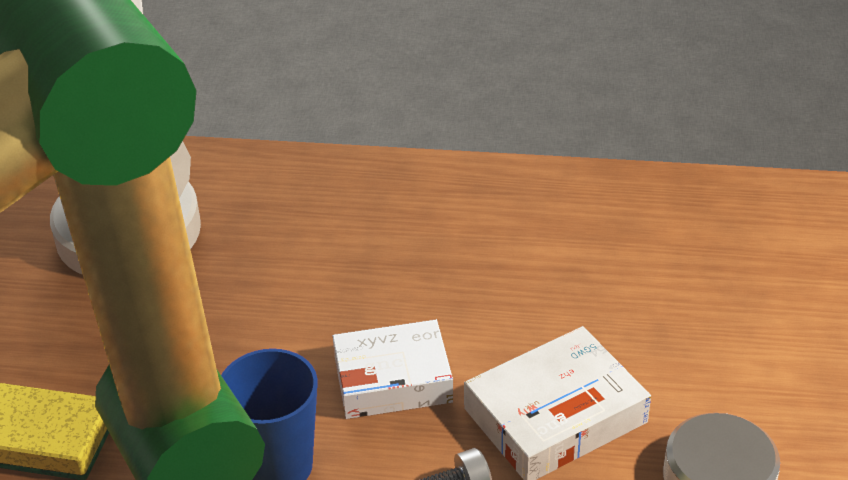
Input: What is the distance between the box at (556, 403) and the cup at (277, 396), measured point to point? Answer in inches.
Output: 8.6 in.
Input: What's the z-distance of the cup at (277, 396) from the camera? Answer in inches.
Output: 41.6 in.
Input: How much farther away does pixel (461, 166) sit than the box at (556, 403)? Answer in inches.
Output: 11.0 in.
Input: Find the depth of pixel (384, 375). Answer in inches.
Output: 43.3 in.
